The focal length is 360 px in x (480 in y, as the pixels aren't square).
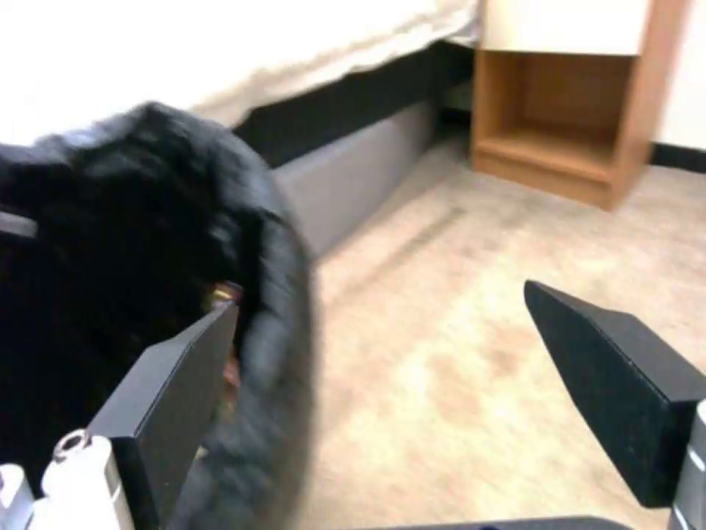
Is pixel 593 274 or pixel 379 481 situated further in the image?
pixel 593 274

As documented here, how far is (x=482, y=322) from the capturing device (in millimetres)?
660

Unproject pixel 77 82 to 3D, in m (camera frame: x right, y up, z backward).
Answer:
(-0.344, 0.166, -0.449)

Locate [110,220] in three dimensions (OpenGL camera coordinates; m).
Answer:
(-0.195, 0.024, -0.290)

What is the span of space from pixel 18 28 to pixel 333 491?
55.3cm

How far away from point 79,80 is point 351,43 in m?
0.461

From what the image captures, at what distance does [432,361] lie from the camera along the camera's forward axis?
609 mm

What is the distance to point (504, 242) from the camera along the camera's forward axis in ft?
2.754

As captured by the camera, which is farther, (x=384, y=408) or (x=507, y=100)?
(x=507, y=100)

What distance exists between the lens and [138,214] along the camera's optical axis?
0.296 meters

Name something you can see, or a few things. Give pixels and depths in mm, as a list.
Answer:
- bin (109, 294): 308 mm

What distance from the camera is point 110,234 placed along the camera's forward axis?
29.3cm

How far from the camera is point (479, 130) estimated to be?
109.5cm

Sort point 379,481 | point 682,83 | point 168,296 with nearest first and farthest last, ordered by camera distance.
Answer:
point 168,296, point 379,481, point 682,83

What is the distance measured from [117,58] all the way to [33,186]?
0.900 ft

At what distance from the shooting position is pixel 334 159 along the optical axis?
0.832m

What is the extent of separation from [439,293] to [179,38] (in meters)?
0.558

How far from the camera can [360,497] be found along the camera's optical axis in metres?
0.459
